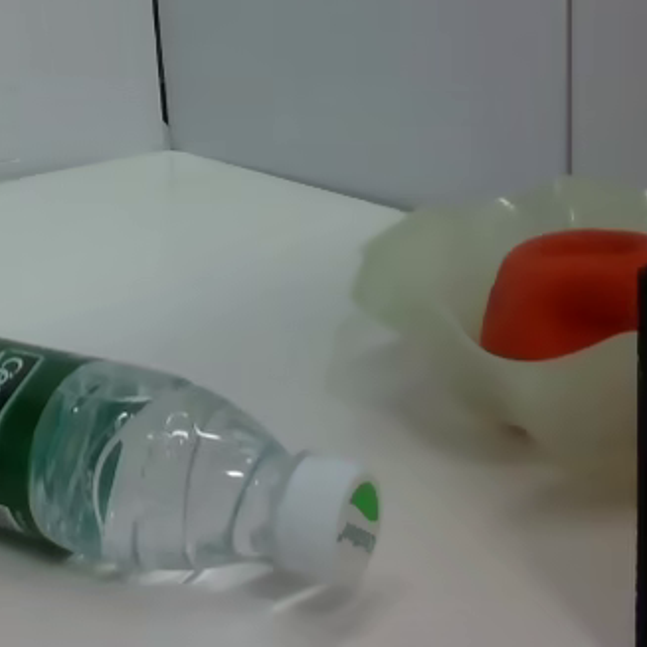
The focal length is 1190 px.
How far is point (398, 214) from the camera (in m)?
0.743
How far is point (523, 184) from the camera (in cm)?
66.7
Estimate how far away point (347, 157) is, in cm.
79.2
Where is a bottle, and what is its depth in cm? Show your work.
Position in the image: (109, 458)
Edges: (96, 567), (146, 368)
Apparent size = √((146 − 96)² + (567 − 368)²) = 205 px
True size ≈ 6.1 cm
Depth = focal length × true size ÷ apparent size = 1190 × 6.1 ÷ 205 = 35.4 cm
